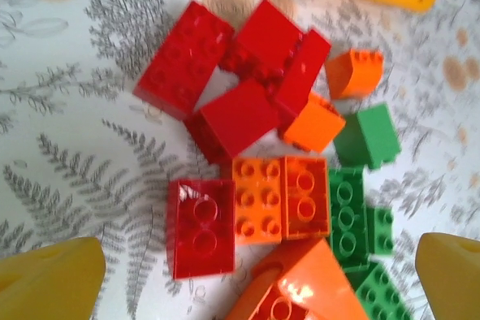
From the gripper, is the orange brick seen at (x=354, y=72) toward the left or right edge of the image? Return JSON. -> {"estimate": "right"}
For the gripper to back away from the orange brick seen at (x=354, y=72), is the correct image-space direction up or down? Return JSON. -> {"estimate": "down"}
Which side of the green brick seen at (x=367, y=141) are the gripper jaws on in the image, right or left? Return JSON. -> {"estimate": "left"}
